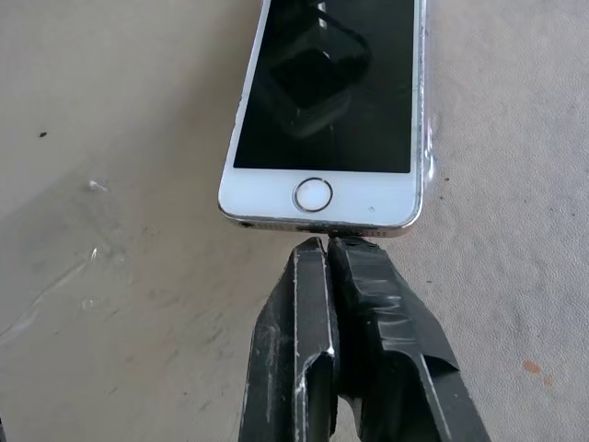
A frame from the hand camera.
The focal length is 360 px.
Query: At what distance from the camera does the spot at (50, 214) appear?
Result: 159 mm.
Query: Which has the lower depth value, the spot at (248, 180) or the spot at (79, 91)?
Result: The spot at (248, 180).
Query: Please tell me the depth of the spot at (462, 186) as seen from the camera.
Result: 125 mm.
Query: Next: depth of the spot at (190, 283) minus depth of the spot at (416, 299).
Result: 69 mm.
